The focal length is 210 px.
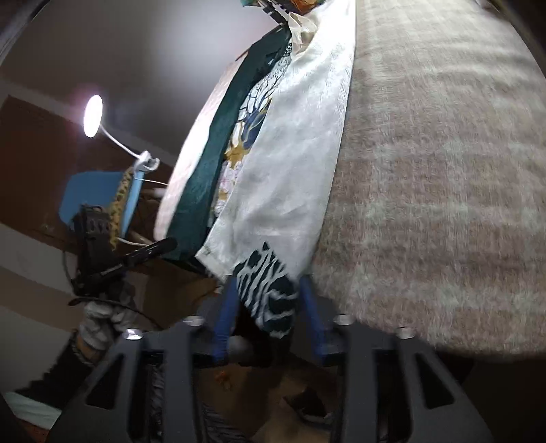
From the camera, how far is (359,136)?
12.4cm

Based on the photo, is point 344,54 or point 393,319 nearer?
point 393,319

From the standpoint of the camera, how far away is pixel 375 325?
0.086 metres

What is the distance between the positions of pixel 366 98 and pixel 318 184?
8.2cm

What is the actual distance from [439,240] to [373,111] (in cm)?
9.9

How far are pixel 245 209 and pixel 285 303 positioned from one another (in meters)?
0.091

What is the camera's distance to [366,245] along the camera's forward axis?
10.3cm

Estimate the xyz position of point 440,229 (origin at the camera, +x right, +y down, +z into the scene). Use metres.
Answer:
(0.083, 0.003, 0.077)

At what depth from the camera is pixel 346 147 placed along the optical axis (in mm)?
129

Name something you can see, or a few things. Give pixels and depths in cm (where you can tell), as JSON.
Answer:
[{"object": "cream panel", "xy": [293, 163], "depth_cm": 15.9}, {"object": "desk lamp", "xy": [93, 115]}, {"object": "zebra-print hem", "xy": [269, 290]}, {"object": "blue chair", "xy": [95, 194], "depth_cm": 69.2}]

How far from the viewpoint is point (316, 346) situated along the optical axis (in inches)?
2.77

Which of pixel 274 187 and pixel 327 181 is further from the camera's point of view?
pixel 274 187

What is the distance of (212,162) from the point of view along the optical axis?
0.266m

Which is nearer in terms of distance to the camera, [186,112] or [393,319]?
[393,319]

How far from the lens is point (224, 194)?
0.713 feet

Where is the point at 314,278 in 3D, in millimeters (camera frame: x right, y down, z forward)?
(27, 33, 118)

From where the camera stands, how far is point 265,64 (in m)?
0.278

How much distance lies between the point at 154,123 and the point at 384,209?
52.84 inches
